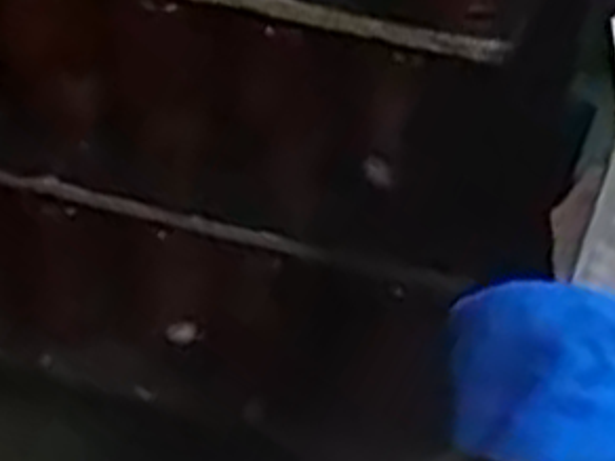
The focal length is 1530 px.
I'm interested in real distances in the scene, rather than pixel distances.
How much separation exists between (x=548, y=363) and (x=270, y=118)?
682 mm

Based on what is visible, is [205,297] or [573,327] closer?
[573,327]

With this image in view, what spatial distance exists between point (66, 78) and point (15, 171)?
9.0 centimetres

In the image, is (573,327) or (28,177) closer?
(573,327)

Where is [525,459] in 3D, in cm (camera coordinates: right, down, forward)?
(6.6, 7.0, 46.1)

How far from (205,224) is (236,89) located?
0.114 metres

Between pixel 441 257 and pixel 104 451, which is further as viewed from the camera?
pixel 104 451

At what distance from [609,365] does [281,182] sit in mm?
700

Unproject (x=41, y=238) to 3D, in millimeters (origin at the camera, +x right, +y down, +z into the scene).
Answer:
(-227, 8, 1321)

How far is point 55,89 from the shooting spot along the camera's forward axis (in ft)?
3.952

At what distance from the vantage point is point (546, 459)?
0.456 m

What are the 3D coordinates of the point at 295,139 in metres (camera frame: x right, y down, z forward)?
(-0.008, -0.067, 1.144)

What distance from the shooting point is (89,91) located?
1194mm

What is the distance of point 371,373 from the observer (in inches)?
49.37

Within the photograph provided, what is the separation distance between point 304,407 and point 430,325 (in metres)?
0.148

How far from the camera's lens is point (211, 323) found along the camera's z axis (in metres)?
1.306

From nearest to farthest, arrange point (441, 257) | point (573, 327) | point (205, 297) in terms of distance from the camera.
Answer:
point (573, 327) < point (441, 257) < point (205, 297)

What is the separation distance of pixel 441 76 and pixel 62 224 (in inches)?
15.91

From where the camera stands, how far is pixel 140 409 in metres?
1.320

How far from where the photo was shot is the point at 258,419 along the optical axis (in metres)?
1.303

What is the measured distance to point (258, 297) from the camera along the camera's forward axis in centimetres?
128.8

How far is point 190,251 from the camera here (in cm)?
129.6

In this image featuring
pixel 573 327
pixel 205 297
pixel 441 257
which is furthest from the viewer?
pixel 205 297
